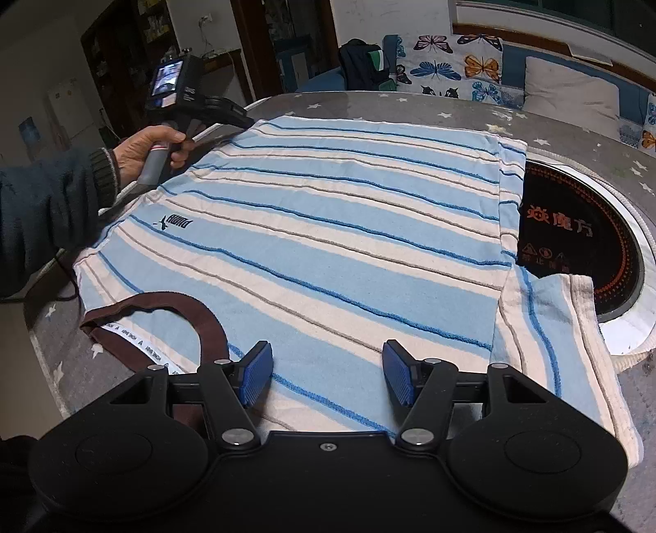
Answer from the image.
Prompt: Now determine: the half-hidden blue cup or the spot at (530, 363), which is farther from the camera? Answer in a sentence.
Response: I can't find the half-hidden blue cup in this picture.

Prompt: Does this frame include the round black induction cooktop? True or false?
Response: True

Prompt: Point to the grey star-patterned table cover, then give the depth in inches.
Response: (320, 103), 21.4in

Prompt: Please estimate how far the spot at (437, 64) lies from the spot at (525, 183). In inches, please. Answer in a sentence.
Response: I get 59.5in.

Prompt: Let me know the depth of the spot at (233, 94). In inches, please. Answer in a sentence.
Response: I'd estimate 92.9in.

